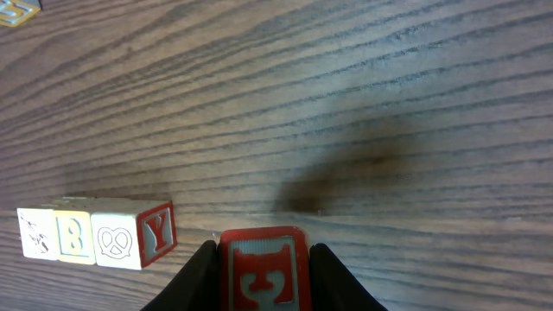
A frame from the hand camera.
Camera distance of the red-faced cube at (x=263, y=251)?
approx. 83 mm
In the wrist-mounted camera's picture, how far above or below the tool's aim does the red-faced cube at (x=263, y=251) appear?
10 mm up
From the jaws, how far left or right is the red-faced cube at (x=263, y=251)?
3 mm to the left
